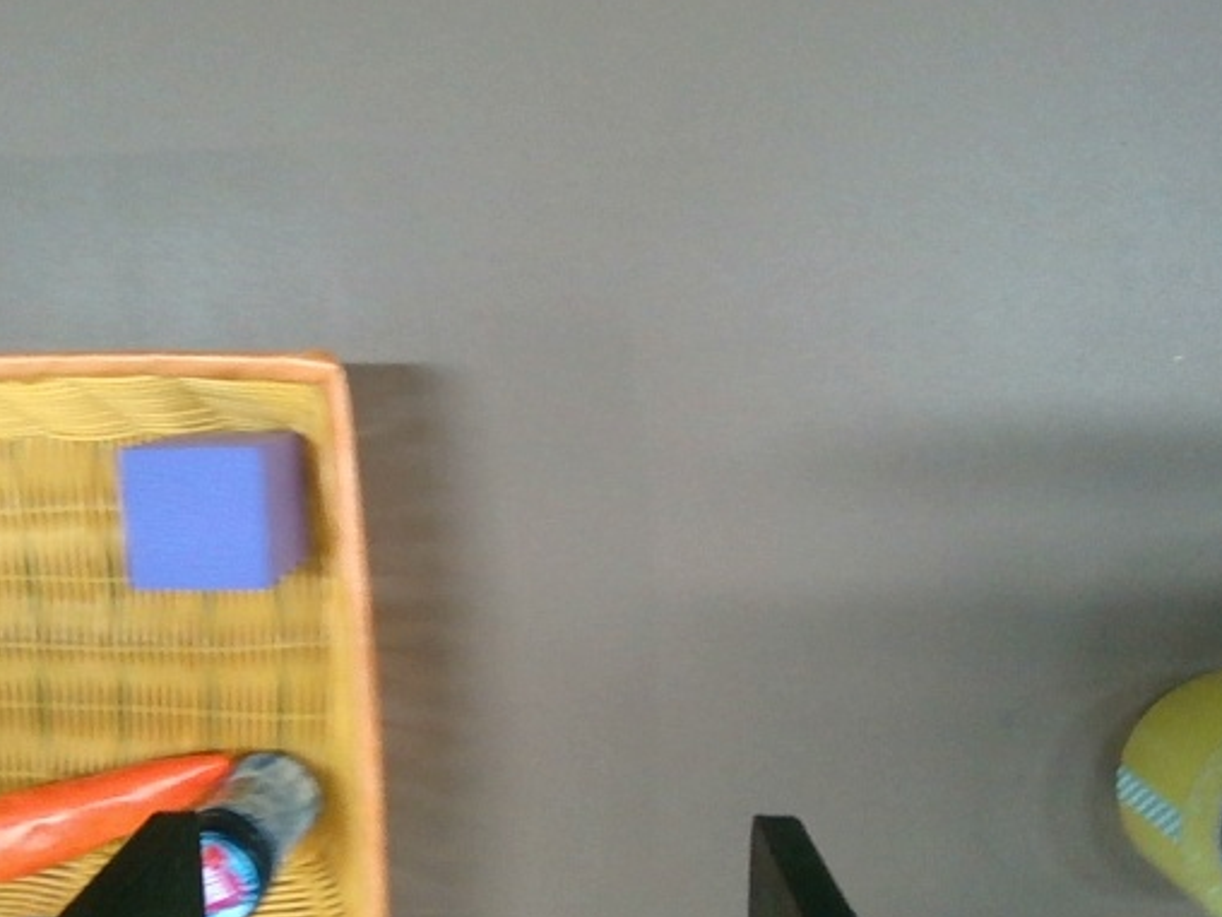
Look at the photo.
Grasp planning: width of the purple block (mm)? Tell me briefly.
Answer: About 74 mm.
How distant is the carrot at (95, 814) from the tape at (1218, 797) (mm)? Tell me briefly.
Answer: Around 497 mm, point to point.
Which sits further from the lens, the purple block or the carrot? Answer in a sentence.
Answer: The carrot is further.
